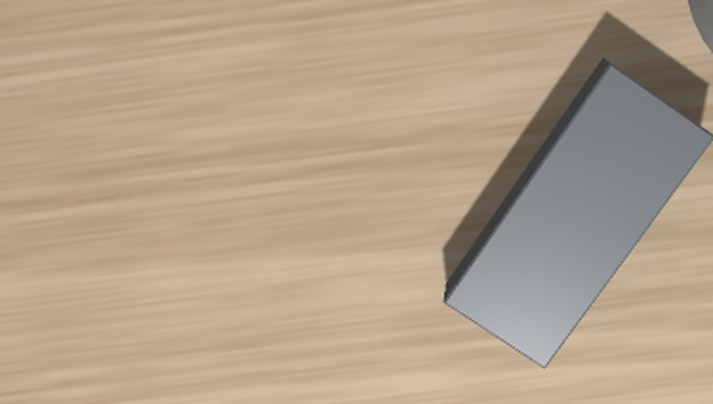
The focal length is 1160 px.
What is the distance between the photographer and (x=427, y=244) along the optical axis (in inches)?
16.41

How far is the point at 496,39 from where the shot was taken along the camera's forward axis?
40.1cm

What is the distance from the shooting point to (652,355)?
1.362 feet

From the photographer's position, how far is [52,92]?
422 millimetres

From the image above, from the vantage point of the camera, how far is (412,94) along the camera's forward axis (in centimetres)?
40.8

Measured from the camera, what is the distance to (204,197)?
423 millimetres

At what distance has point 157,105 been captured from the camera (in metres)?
0.418

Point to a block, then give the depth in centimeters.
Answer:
[574,214], 38.1 centimeters
